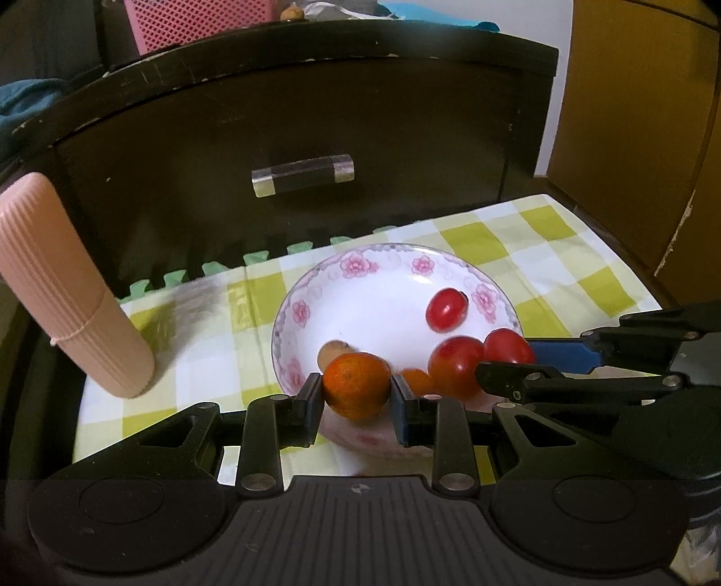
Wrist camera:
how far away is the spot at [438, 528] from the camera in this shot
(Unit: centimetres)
4.8 cm
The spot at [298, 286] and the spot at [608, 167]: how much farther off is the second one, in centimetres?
34.0 cm
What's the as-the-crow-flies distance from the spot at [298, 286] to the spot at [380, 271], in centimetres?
7.4 cm
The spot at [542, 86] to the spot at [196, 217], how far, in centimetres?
37.8 cm
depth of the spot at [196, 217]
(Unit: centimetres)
28.6 cm
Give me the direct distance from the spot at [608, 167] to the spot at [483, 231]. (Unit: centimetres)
59.4 cm
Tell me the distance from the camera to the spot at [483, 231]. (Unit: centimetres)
34.1 cm
